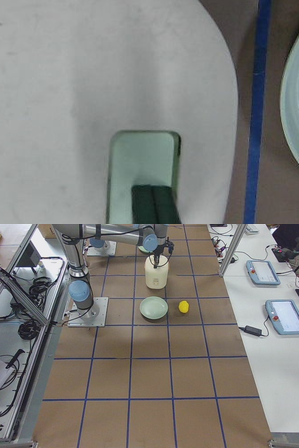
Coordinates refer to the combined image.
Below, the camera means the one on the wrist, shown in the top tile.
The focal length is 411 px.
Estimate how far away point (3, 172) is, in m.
0.145
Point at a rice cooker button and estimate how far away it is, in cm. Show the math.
Position in the image: (140, 156)
Edges: (107, 179), (176, 182)
Size in the image = sqrt((176 - 107)^2 + (182 - 179)^2) = 69 px
Physical size ≈ 2.6 cm
Depth = focal length * physical size / size in the image = 411 * 2.6 / 69 = 15.5 cm
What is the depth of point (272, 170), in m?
0.355
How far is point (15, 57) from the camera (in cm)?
13.7
